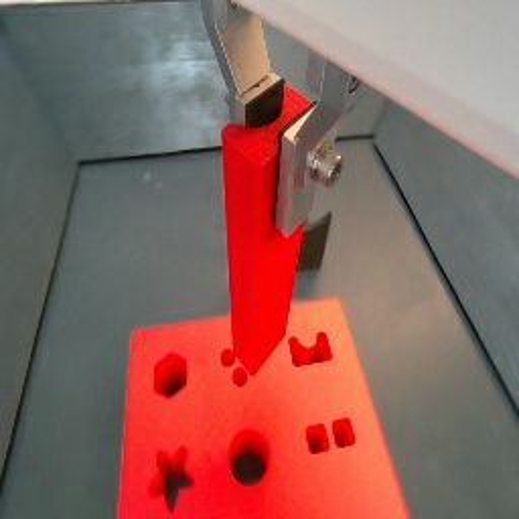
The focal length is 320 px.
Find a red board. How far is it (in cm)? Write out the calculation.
Location: (309, 414)
Edge pixels: (126, 409), (374, 409)
Apparent size = 374 - 126 = 248 px
True size: about 22.8 cm
Distance = focal length * true size / apparent size = 320 * 22.8 / 248 = 29.4 cm
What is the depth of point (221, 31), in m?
0.105
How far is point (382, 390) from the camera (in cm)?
35.7
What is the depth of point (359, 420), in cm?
28.9
